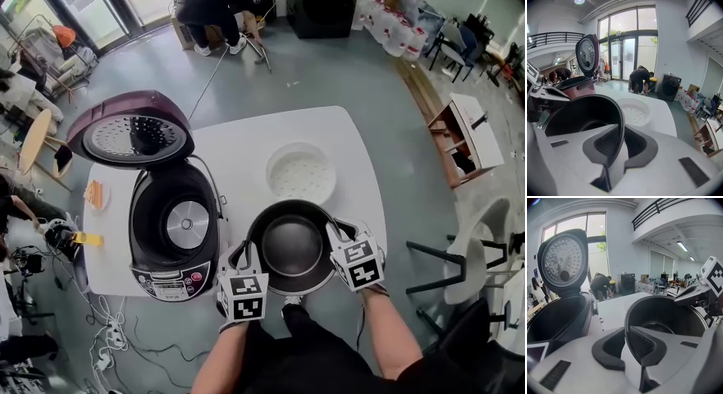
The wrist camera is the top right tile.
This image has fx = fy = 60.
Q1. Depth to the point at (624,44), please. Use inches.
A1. ~89.6 in

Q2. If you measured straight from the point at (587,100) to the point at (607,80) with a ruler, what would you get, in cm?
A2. ~352.8 cm

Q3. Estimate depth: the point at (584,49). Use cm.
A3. ~26.6 cm

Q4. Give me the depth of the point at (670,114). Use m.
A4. ~0.312 m

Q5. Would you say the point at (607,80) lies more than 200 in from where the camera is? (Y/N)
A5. N

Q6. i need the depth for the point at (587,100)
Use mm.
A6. ~155 mm

